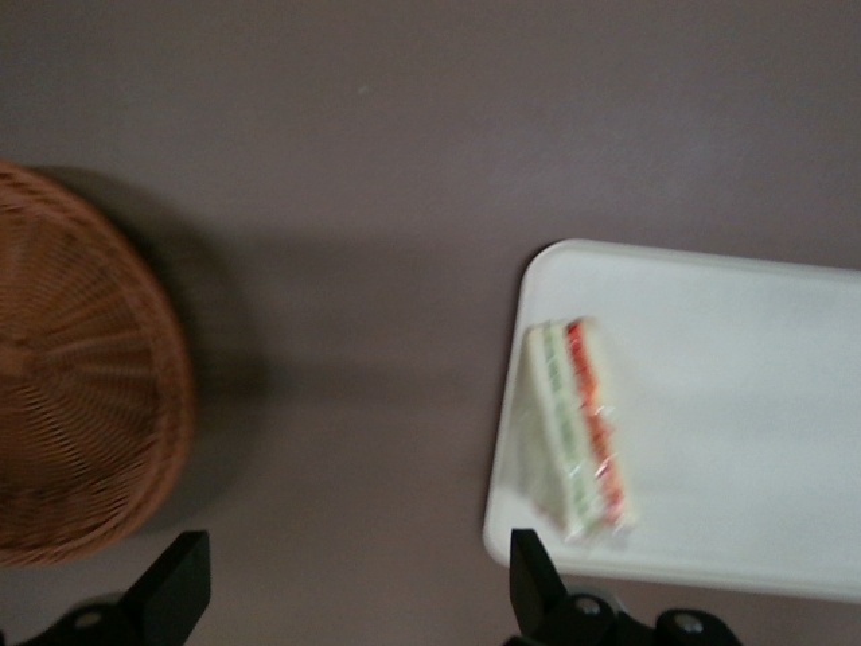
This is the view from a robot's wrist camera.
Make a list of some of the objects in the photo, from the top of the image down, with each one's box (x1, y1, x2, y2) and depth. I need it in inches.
1. brown wicker basket: [0, 162, 194, 564]; 15.2 in
2. white tray: [484, 241, 861, 602]; 15.5 in
3. wrapped sandwich: [518, 318, 631, 538]; 14.6 in

